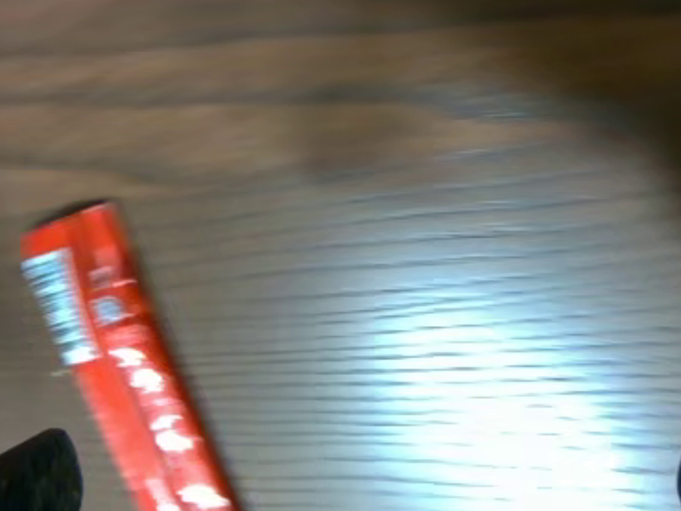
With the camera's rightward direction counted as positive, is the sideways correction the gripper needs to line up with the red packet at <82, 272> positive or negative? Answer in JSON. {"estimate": "negative"}
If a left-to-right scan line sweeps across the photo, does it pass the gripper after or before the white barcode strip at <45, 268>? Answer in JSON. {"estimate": "after"}
